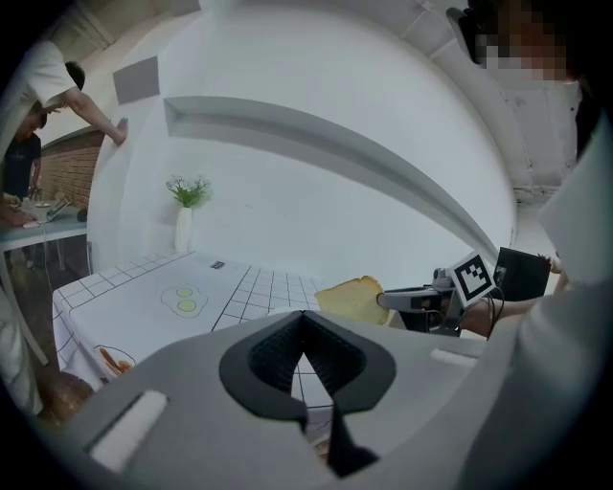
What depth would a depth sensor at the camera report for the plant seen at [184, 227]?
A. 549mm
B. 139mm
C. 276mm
A
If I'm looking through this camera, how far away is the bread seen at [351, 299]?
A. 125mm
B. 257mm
B
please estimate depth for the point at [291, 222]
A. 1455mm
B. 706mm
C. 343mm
B
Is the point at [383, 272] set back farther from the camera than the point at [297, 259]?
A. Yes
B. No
A
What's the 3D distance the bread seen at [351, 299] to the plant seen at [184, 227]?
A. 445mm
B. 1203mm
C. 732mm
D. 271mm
C
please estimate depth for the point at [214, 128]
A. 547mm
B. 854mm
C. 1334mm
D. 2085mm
A
